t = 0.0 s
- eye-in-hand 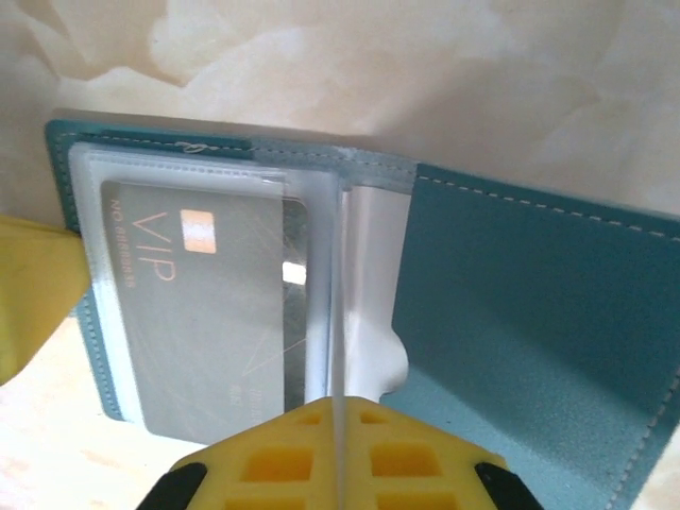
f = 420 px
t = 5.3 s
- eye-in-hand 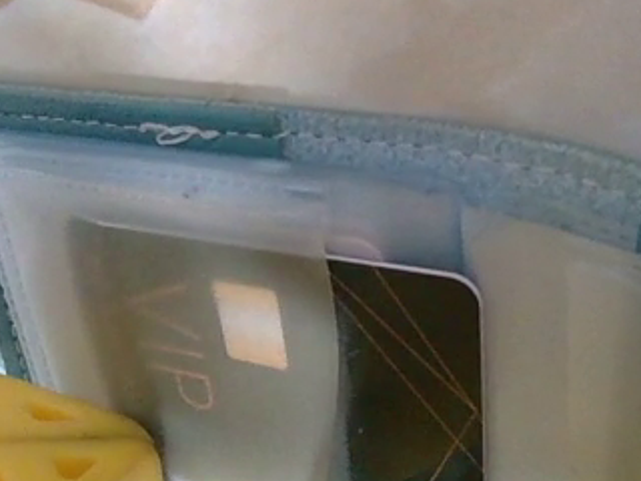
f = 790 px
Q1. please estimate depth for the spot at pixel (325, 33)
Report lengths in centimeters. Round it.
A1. Approximately 8 centimeters.

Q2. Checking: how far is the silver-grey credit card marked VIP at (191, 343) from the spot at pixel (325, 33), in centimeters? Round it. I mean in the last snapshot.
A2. Approximately 4 centimeters.

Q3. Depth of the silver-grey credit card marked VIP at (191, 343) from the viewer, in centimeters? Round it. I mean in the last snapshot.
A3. Approximately 10 centimeters.

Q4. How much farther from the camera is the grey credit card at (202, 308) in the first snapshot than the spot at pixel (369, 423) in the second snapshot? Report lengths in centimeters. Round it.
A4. 2 centimeters.

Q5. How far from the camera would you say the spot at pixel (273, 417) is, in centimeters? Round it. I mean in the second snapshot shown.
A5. Approximately 10 centimeters.

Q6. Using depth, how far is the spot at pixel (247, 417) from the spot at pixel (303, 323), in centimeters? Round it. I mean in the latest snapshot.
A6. Approximately 2 centimeters.

